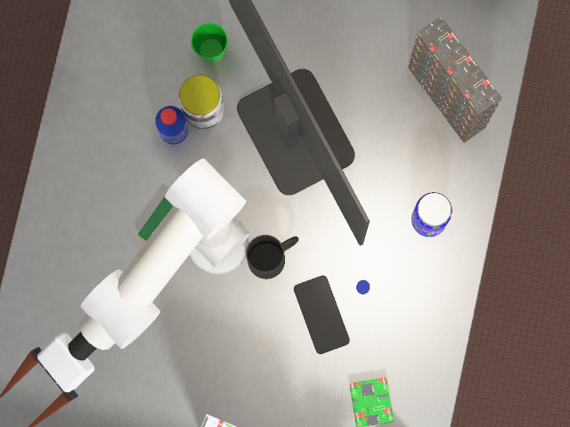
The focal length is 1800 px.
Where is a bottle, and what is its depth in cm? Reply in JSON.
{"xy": [171, 124], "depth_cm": 346.5}
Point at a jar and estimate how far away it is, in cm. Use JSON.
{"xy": [201, 101], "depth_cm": 345.2}
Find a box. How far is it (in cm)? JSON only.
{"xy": [452, 80], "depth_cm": 330.2}
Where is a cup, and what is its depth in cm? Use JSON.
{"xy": [209, 42], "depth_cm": 361.5}
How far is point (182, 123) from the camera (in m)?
3.485
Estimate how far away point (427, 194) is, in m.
3.421
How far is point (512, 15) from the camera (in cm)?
362.1
